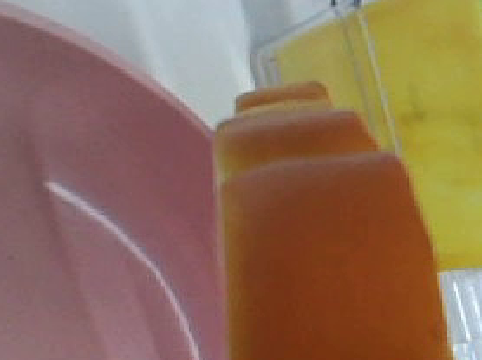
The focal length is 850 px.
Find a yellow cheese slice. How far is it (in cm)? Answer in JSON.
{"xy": [456, 135], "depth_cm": 24.1}
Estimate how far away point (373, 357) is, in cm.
7.1
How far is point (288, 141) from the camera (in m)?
0.096
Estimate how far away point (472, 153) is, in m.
0.240
